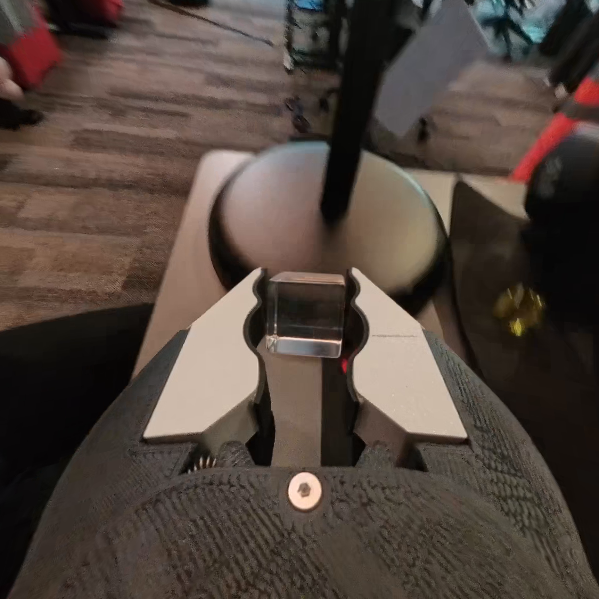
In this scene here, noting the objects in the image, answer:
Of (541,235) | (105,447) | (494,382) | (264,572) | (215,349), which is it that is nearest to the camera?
(264,572)

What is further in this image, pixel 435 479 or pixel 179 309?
pixel 179 309

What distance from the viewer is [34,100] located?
5.038ft

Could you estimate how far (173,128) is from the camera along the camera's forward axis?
1521mm

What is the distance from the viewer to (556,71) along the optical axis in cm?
215.9

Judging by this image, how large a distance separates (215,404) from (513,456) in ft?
0.221

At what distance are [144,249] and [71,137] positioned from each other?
2.823ft

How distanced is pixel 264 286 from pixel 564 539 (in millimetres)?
112

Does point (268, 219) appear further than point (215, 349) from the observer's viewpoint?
Yes

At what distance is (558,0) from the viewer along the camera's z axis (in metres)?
3.140

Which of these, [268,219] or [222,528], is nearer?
[222,528]

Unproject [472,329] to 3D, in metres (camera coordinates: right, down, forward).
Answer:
(0.151, 0.026, 0.239)

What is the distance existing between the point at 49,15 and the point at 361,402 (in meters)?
3.325

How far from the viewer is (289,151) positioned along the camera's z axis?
31.4 cm

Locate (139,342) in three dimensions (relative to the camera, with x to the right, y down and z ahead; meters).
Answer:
(-0.226, 0.060, 0.404)

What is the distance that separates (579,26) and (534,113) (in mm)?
1598

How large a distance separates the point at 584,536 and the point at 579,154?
272 mm

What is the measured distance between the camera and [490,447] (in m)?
0.060

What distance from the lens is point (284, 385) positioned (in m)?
0.219

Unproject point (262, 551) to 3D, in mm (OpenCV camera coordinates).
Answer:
(-6, 39, 44)

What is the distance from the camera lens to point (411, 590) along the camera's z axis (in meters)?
0.040

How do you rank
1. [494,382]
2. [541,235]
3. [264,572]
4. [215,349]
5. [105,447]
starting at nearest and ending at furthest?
[264,572] < [105,447] < [215,349] < [494,382] < [541,235]

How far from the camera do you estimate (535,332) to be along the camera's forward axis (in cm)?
24.8
